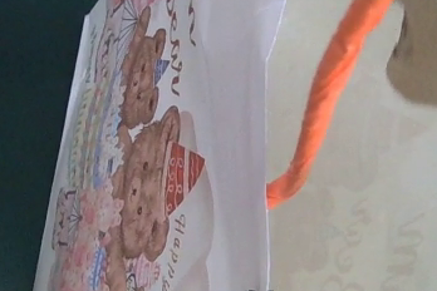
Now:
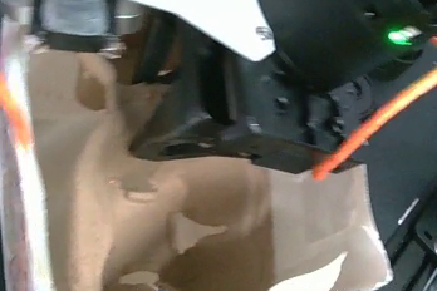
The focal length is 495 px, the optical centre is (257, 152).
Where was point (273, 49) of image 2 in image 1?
out of view
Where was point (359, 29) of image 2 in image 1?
out of view
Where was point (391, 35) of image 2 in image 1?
out of view
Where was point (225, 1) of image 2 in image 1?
out of view
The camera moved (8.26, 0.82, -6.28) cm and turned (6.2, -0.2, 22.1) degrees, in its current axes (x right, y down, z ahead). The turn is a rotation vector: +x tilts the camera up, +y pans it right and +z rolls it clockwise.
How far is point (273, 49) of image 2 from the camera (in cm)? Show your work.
In image 1: out of view, so can't triangulate
Depth ≈ 15.9 cm
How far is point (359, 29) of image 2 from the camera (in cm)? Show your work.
In image 1: out of view, so can't triangulate
Depth ≈ 14.7 cm
